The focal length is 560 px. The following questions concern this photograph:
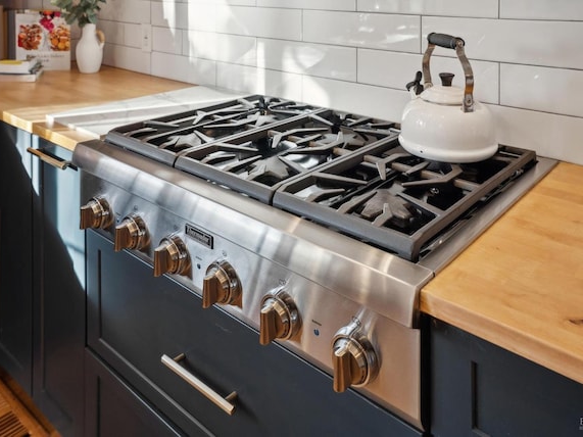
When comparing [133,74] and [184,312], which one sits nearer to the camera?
[184,312]

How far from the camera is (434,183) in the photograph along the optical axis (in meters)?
0.97

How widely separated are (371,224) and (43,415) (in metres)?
1.49

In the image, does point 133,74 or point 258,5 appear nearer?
point 258,5

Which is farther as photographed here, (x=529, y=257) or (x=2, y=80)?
(x=2, y=80)

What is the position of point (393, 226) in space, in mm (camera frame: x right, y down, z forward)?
(156, 12, 848)

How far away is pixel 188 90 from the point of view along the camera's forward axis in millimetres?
1880

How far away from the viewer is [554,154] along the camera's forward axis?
3.98 feet

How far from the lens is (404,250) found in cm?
77

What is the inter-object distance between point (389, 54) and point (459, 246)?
79 centimetres

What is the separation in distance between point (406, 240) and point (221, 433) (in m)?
0.57

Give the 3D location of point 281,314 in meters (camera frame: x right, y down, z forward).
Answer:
(-0.02, 0.15, 0.85)

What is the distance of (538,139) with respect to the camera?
1.23m

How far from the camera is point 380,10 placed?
1.42 m

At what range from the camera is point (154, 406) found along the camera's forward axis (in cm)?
122

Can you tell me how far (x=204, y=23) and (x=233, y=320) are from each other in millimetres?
1280

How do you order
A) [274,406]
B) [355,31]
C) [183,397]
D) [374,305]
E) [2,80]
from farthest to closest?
[2,80]
[355,31]
[183,397]
[274,406]
[374,305]

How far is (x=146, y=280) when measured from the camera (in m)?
1.18

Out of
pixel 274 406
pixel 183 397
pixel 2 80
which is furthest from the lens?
pixel 2 80

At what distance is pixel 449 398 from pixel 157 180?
2.17 ft

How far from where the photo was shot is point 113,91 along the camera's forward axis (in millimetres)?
1869

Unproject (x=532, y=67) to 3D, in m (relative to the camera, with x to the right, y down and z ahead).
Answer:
(0.52, -0.33, 1.20)

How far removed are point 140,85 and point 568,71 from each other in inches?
55.1
